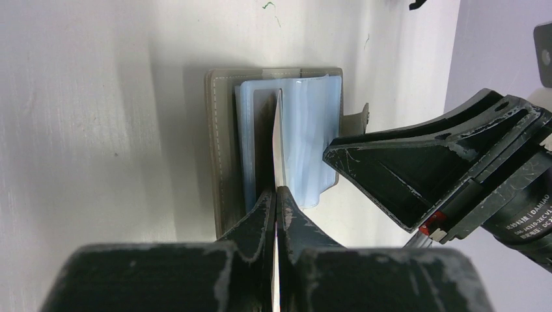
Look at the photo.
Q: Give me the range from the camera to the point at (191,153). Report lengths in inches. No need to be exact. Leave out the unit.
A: 6
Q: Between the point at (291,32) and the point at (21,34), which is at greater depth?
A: point at (291,32)
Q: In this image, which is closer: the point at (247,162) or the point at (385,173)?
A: point at (247,162)
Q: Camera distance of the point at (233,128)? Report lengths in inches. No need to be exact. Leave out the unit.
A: 6
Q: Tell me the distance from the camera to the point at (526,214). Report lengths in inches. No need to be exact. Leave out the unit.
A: 6
